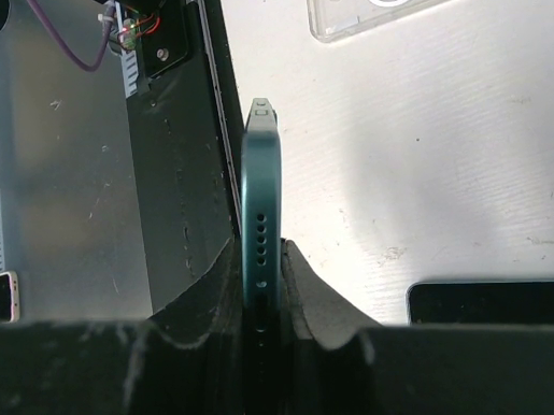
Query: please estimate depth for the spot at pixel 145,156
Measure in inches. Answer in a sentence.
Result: Seen from the camera, the spot at pixel 145,156 lies at a depth of 19 in.
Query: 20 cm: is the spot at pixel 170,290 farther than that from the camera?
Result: Yes
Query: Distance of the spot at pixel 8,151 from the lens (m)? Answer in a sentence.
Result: The spot at pixel 8,151 appears at a camera distance of 0.66 m.
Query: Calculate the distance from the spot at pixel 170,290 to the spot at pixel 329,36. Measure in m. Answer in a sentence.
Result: Taking depth into account, the spot at pixel 170,290 and the spot at pixel 329,36 are 0.30 m apart.
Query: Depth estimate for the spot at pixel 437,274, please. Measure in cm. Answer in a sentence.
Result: From the lens, the spot at pixel 437,274 is about 31 cm away.
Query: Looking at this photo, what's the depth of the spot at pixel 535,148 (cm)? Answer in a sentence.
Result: From the viewpoint of this photo, the spot at pixel 535,148 is 28 cm away.
